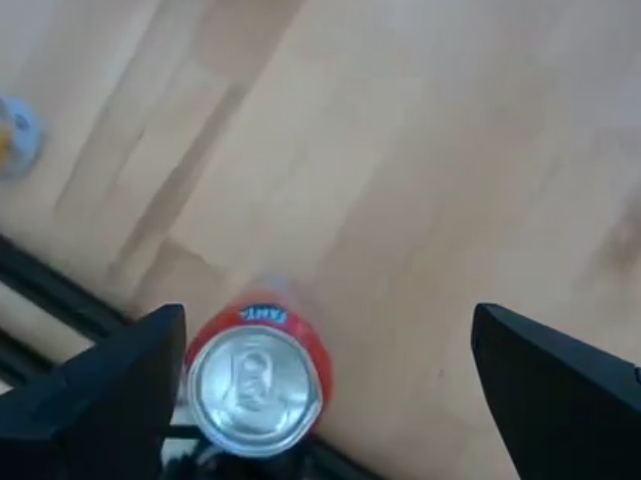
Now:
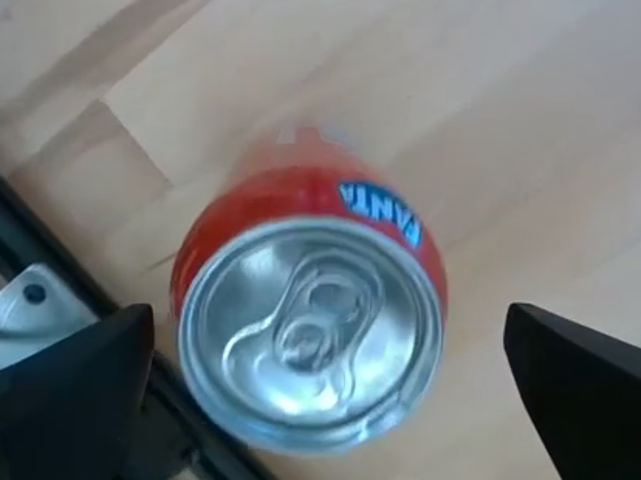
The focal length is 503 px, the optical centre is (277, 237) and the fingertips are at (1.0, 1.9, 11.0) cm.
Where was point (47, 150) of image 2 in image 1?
[144, 281]
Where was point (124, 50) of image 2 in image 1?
[173, 202]
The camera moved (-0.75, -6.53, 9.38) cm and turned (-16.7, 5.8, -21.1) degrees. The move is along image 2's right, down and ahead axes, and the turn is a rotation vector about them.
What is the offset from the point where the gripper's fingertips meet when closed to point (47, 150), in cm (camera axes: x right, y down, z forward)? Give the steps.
In image 1: (144, 281)
Lens distortion: small
Corrected for the turn = (144, 281) rotated by (16.7, -5.8, 21.1) degrees = (104, 70)
Shift in y = 70 - 150 = -80 px
Pixels from centre = 70 - 237 = -167 px
Depth = (focal length · move down - pixels from centre · move ahead) / shift = (503 · (-6.53) - (-167) · 9.38) / (-80) = (-3284.59 - (-1566.46)) / (-80) = -1718.13 / (-80) = 21.5 cm
Right of the camera = (x - centre x) · depth / focal length = (47 - 277) · 21.5 / 503 = -9.8 cm
Down from the camera = (y - centre y) · depth / focal length = (150 - 237) · 21.5 / 503 = -3.7 cm
Offset = (right, down, depth) - fingertips = (-9.8, -3.7, 21.5) - (1.0, 1.9, 11.0) = (-10.8, -5.6, 10.5) cm
Between the fingers? no
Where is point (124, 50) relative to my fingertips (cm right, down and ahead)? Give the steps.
In image 1: (173, 202)
Lens distortion: small
Corrected for the turn = (173, 202) rotated by (16.7, -5.8, 21.1) degrees = (160, -3)
Shift in y = -3 - 50 = -53 px
Pixels from centre = -3 - 237 = -240 px
Depth = (focal length · move down - pixels from centre · move ahead) / shift = (503 · (-6.53) - (-240) · 9.38) / (-53) = (-3284.59 - (-2251.2)) / (-53) = -1033.39 / (-53) = 19.5 cm
Right of the camera = (x - centre x) · depth / focal length = (124 - 277) · 19.5 / 503 = -5.9 cm
Down from the camera = (y - centre y) · depth / focal length = (50 - 237) · 19.5 / 503 = -7.2 cm
Offset = (right, down, depth) - fingertips = (-5.9, -7.2, 19.5) - (1.0, 1.9, 11.0) = (-6.9, -9.1, 8.5) cm
Between the fingers? no
